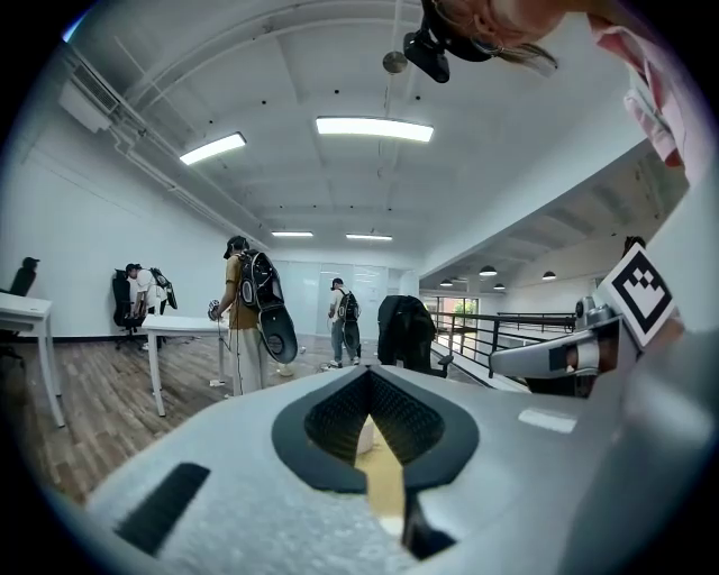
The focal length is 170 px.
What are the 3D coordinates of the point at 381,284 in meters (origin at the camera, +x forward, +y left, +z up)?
(5.111, -0.587, 0.014)

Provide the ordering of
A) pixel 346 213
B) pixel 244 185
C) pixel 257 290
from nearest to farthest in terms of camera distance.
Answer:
1. pixel 257 290
2. pixel 244 185
3. pixel 346 213

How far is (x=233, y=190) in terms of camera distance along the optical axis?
10.612 ft

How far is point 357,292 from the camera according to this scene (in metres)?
5.074

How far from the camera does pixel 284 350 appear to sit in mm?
1163

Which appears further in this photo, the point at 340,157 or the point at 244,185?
the point at 244,185

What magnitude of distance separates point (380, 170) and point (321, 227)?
285.2cm

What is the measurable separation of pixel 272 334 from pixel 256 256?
1.929 ft

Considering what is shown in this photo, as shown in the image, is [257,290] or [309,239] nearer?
[257,290]

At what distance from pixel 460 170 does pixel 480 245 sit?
1.529 metres

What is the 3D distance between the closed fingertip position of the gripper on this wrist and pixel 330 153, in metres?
3.431

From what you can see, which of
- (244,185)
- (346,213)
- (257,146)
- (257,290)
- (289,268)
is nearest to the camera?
(257,290)

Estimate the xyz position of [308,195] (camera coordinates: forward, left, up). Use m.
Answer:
(3.735, 1.301, 2.168)

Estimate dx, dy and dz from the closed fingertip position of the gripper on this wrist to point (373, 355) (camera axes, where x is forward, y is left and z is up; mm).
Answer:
(3191, -225, -1384)

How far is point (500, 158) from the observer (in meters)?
1.673

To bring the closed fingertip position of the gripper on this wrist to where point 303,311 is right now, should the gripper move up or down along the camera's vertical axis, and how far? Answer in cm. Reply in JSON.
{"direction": "down", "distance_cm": 75.0}

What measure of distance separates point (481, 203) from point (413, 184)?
1494 mm

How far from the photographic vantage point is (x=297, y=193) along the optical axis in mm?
3624

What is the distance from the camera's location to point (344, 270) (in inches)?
202.78

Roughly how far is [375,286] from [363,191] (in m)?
2.700

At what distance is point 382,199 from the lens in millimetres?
3824

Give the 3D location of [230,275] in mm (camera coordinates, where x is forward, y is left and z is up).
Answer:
(1070, 969, 70)

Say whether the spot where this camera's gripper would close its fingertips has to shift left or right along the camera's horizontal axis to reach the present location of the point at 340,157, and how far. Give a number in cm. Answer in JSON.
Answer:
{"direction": "left", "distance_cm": 38.7}

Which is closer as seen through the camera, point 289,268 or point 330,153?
point 330,153

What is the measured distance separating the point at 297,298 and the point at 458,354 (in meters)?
4.498

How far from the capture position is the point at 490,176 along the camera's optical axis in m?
1.970

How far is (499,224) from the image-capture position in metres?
1.917
